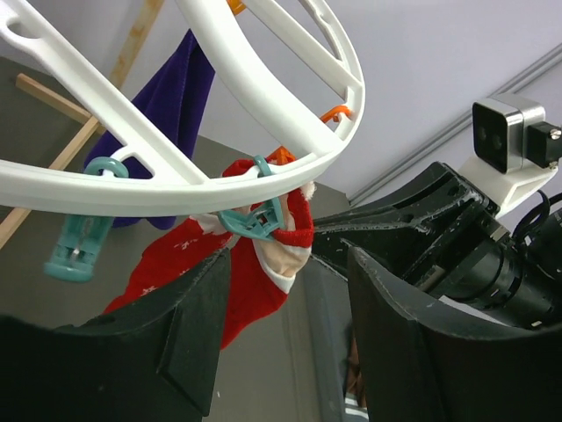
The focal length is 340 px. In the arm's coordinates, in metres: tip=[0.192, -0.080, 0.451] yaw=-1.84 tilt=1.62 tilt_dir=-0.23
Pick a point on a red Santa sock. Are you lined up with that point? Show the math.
Red Santa sock: at (264, 270)
Where the gripper would land if lowered straight down: below the image
Gap right in the image ≈ 0.029 m
Gap up in the image ≈ 0.036 m
Image right, in the arm's axes = (cos(yaw), sin(yaw)) = (cos(-1.84), sin(-1.84)) = (-0.266, -0.964)
Image up, in the arm's axes = (-sin(yaw), cos(yaw)) = (0.964, -0.266)
Move = gap right × image right + gap up × image up = 0.029 × (-0.266, -0.964) + 0.036 × (0.964, -0.266) = (0.027, -0.038) m
New position = tip + move = (0.192, -0.080) + (0.027, -0.038) = (0.219, -0.118) m
Distance to move = √(0.027² + (-0.038)²) = 0.047 m
Lined up (within 0.02 m)? 0.047 ≥ 0.02, so no
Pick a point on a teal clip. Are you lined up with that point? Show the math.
Teal clip: at (84, 232)
Where the gripper would land if lowered straight down: below the image
Gap right in the image ≈ -0.075 m
Gap up in the image ≈ -0.004 m
Image right, in the arm's axes = (cos(yaw), sin(yaw)) = (cos(-1.84), sin(-1.84)) = (-0.266, -0.964)
Image up, in the arm's axes = (-sin(yaw), cos(yaw)) = (0.964, -0.266)
Move = gap right × image right + gap up × image up = -0.075 × (-0.266, -0.964) + (-0.004) × (0.964, -0.266) = (0.016, 0.073) m
New position = tip + move = (0.192, -0.080) + (0.016, 0.073) = (0.208, -0.007) m
Distance to move = √(0.016² + 0.073²) = 0.075 m
Lined up (within 0.02 m)? 0.075 ≥ 0.02, so no
